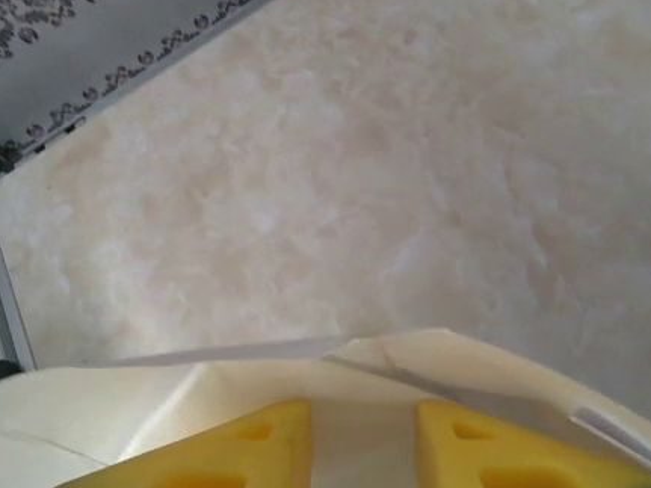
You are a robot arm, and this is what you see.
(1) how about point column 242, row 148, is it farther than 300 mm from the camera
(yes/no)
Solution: Yes
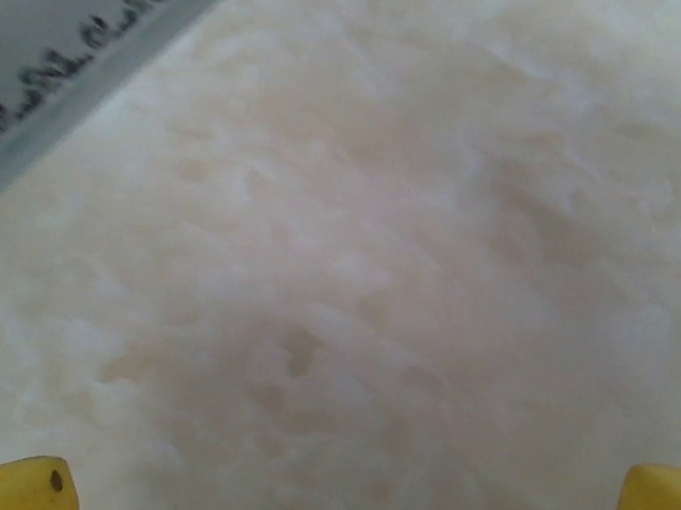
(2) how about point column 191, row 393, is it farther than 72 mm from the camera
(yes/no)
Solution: Yes
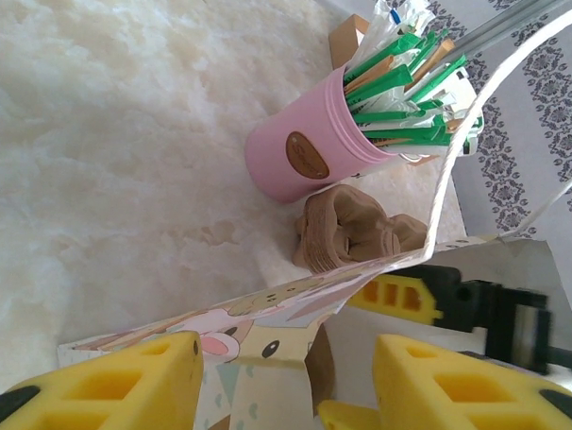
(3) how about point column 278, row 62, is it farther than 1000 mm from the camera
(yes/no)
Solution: No
